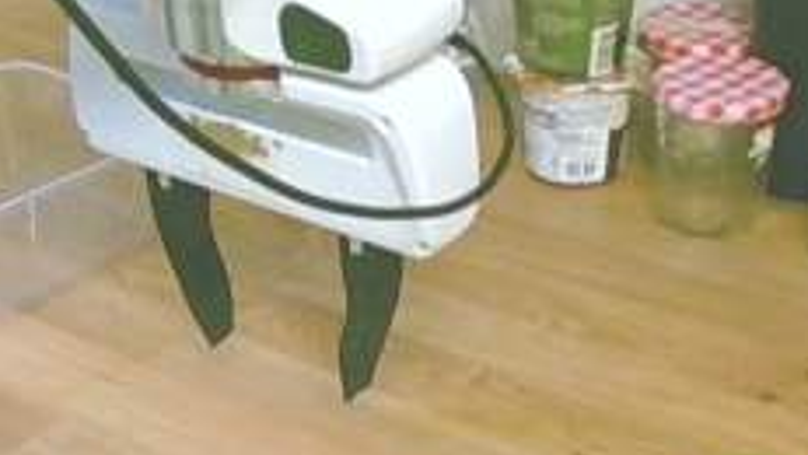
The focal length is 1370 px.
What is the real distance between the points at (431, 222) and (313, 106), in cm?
6.7
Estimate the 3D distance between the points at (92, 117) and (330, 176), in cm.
13.5
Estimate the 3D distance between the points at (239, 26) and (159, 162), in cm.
11.7
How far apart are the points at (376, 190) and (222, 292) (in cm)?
14.9
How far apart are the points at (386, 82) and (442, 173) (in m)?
0.047
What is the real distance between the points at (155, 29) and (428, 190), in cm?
12.6
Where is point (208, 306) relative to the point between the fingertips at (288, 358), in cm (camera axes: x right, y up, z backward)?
-3.9, 2.5, 0.4
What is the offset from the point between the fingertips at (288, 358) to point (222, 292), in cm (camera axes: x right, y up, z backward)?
-3.3, 3.3, -0.2
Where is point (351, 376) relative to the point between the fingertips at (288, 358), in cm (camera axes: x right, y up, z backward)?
3.5, -1.0, 3.5
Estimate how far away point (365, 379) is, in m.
0.647
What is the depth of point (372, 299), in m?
0.610
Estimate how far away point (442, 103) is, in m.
0.538
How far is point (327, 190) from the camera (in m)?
0.572
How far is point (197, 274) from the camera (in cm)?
65.8
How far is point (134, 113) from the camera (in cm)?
60.9
